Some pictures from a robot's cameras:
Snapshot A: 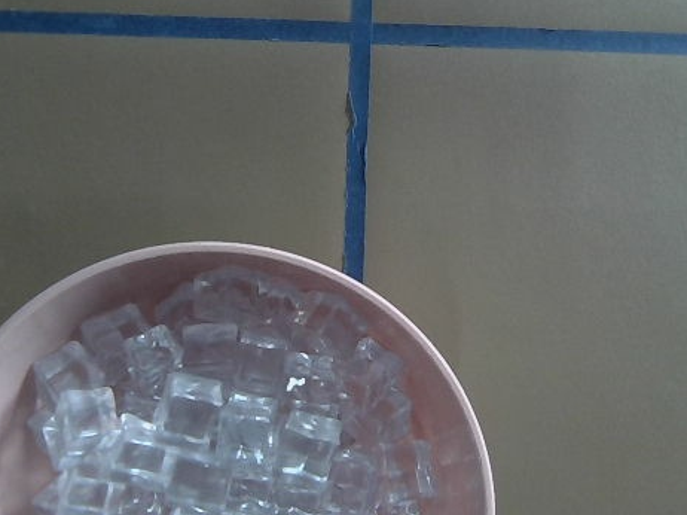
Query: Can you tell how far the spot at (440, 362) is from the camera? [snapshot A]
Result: 24 cm
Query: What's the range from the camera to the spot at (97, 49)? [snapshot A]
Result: 33 cm
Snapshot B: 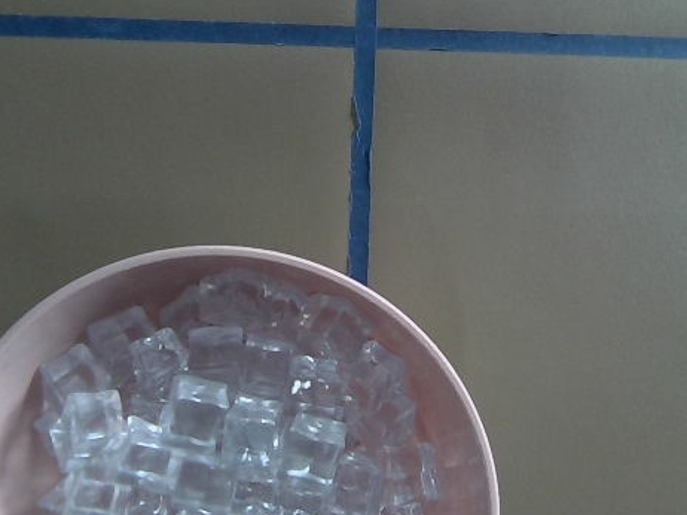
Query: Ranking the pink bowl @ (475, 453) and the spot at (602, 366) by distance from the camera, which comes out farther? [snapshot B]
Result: the spot at (602, 366)
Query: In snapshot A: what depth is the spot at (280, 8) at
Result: 33 cm
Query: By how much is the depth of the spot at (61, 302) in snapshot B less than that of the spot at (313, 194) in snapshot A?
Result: 9 cm
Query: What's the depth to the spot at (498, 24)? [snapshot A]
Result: 33 cm
